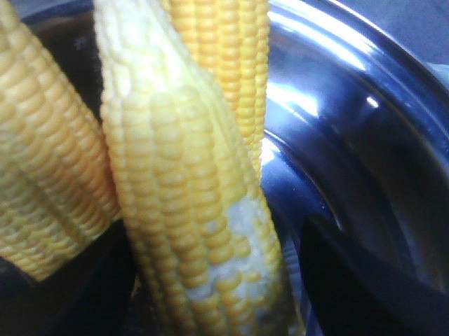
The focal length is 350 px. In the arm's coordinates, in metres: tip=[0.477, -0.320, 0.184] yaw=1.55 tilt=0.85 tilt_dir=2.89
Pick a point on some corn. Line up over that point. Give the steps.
Corn: pixel (200, 229)
Where the gripper would land: (217, 240)
Offset right in the image ≈ -0.013 m
Offset up in the image ≈ -0.003 m
Image right, in the arm's axes = (cos(yaw), sin(yaw)) = (cos(1.55), sin(1.55)) = (0.021, 1.000)
Image up, in the arm's axes = (-sin(yaw), cos(yaw)) = (-1.000, 0.021)
Move = offset right × image right + offset up × image up = -0.013 × (0.021, 1.000) + (-0.003) × (-1.000, 0.021) = (0.003, -0.013) m
Goal = tip + move = (0.477, -0.320) + (0.003, -0.013) = (0.480, -0.333) m
Distance to move = √(0.003² + (-0.013)²) = 0.013 m
Lined up to begin with (within 0.02 m)? 0.013 < 0.02, so yes
